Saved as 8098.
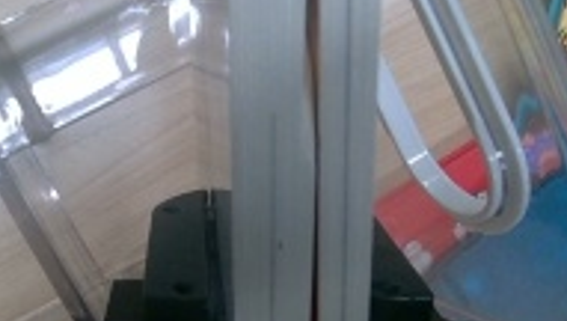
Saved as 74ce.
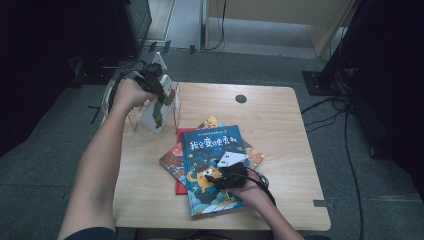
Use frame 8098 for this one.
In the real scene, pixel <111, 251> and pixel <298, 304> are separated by 17 cm, point to point.
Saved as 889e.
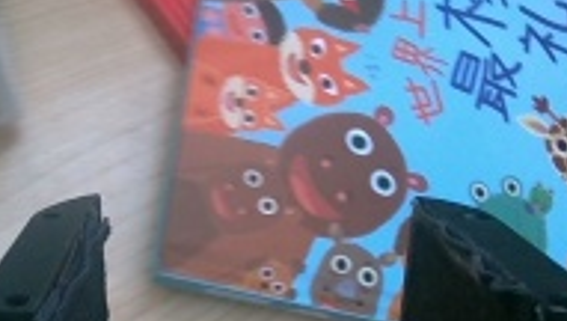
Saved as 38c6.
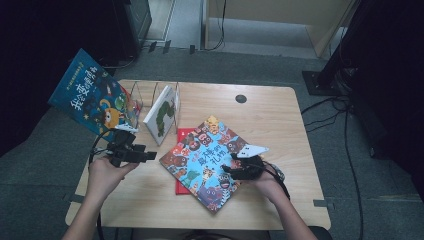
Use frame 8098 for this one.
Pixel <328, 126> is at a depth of 7 cm.
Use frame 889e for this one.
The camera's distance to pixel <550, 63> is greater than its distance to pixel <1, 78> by 10 cm.
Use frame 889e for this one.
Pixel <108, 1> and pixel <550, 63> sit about 17 cm from each other.
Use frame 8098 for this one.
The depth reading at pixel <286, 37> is 7 cm.
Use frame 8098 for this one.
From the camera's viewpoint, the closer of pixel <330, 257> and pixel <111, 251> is pixel <330, 257>.
